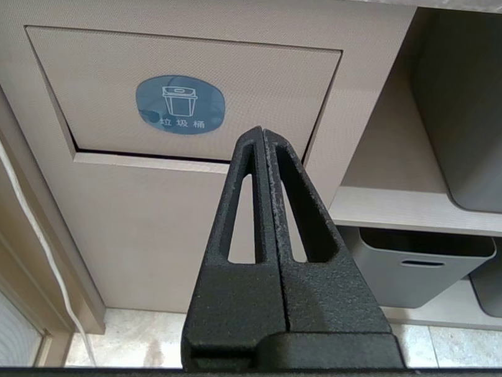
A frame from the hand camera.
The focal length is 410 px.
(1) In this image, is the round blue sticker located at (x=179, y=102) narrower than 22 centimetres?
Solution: Yep
